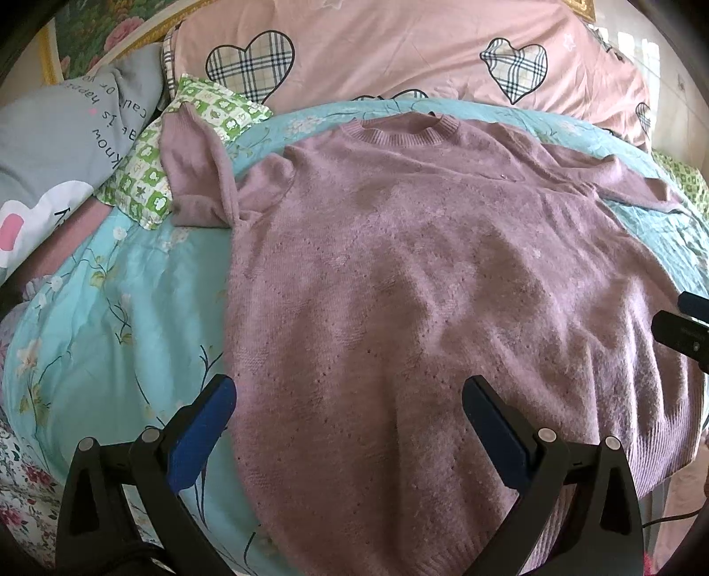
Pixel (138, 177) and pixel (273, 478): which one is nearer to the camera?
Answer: Pixel (273, 478).
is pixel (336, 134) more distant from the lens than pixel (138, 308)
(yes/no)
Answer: Yes.
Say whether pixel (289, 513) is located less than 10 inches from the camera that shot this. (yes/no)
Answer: Yes.
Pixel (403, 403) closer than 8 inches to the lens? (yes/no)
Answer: Yes.
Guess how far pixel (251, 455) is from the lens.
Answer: ~5.2 inches.
